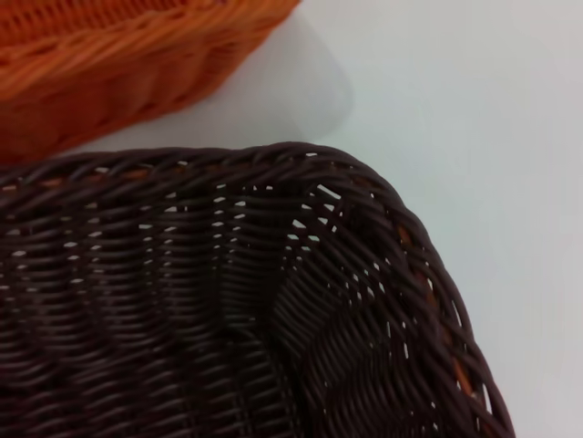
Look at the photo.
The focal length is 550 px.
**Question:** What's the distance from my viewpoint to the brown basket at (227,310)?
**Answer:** 23.9 cm

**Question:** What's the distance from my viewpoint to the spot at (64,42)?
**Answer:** 18.1 cm

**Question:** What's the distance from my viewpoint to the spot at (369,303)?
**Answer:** 20.0 cm

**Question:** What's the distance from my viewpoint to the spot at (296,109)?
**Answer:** 30.1 cm

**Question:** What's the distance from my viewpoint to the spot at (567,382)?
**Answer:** 26.1 cm

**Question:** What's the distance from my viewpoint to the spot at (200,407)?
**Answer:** 22.6 cm

